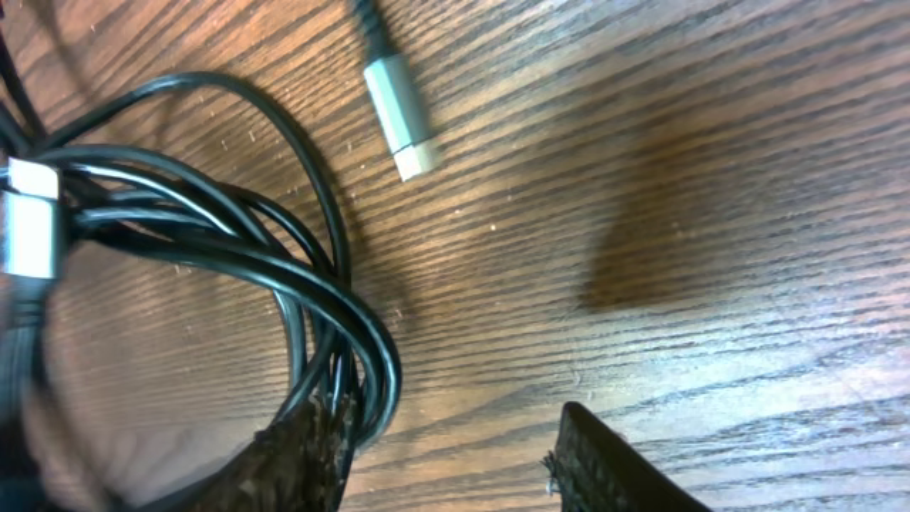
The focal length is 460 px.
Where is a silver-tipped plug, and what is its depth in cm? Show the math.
Location: (395, 121)
Opposite edges: (381, 57), (423, 172)
Size in pixels = sqrt((423 - 381)^2 + (172 - 57)^2) = 122 px
Actual size ≈ 3.0 cm
Depth = focal length * actual size / size in pixels = 460 * 3.0 / 122 = 11.3 cm
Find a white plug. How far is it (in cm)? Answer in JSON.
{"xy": [26, 214], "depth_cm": 11.0}
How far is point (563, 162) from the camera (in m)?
0.106
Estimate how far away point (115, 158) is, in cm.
13.6
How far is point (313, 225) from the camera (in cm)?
14.3
